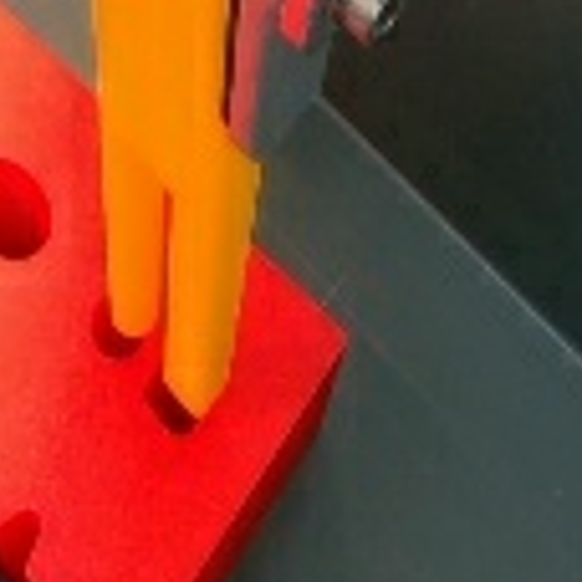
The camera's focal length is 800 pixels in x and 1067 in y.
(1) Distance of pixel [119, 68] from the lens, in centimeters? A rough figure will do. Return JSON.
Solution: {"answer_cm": 16}
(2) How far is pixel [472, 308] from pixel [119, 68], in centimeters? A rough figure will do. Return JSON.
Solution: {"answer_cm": 20}
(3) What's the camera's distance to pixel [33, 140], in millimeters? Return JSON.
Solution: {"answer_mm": 273}
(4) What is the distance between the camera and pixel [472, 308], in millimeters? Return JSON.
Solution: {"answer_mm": 331}
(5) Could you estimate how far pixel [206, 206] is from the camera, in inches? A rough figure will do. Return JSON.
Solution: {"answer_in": 7}
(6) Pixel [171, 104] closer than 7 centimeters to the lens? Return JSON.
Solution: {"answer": false}
